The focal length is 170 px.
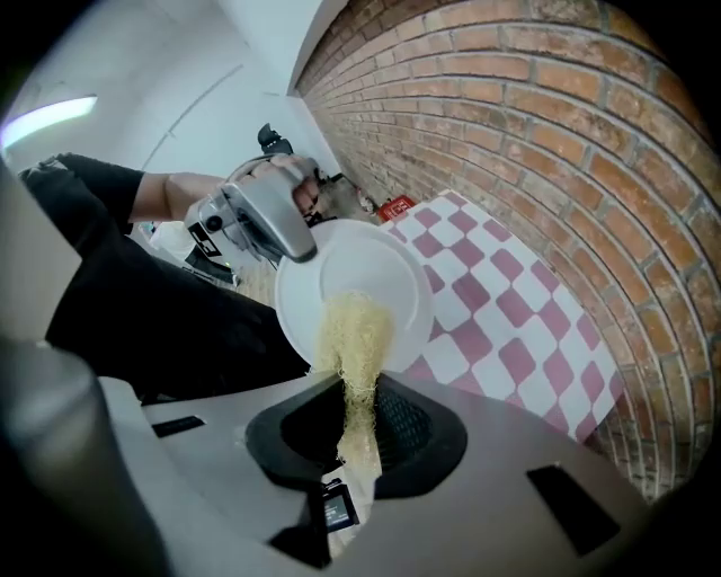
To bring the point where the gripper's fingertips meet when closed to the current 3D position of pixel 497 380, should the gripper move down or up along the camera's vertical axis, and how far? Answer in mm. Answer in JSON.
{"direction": "down", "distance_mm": 135}

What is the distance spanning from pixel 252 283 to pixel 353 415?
2.44 m

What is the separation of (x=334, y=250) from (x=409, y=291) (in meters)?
0.08

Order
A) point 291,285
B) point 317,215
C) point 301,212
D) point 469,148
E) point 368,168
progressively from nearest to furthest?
point 291,285
point 301,212
point 469,148
point 368,168
point 317,215

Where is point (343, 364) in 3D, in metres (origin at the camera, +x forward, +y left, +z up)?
(0.093, 0.009, -0.046)

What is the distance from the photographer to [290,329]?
4.44 inches

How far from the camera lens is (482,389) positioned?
0.857 feet

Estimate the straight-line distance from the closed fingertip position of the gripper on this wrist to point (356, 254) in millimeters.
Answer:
90

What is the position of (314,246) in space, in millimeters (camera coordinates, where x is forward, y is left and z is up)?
(128, 34, 31)

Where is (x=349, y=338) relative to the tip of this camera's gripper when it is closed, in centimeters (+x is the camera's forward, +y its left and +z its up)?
(-1.2, -0.2, 2.3)

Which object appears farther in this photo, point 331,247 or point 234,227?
point 234,227

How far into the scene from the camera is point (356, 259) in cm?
14.3

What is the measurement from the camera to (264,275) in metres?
2.04

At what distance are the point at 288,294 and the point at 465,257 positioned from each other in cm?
43.5

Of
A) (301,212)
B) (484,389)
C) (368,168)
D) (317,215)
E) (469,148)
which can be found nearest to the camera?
(301,212)

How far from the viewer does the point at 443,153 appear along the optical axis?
43.9cm

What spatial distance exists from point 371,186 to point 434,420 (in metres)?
1.70

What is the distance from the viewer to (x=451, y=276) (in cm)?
39.0

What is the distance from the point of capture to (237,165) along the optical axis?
175.1 cm

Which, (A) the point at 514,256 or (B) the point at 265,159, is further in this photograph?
(A) the point at 514,256

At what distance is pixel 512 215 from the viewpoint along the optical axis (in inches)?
13.37

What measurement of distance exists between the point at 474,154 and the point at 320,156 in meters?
2.52

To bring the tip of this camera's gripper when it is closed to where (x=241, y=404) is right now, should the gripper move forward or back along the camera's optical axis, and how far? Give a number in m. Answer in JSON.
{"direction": "back", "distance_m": 0.052}

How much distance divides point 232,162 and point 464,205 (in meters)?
2.79

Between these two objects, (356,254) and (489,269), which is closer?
(356,254)

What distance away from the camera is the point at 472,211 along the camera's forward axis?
1.460ft

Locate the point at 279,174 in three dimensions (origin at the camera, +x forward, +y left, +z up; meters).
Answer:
(0.117, 0.064, 0.091)
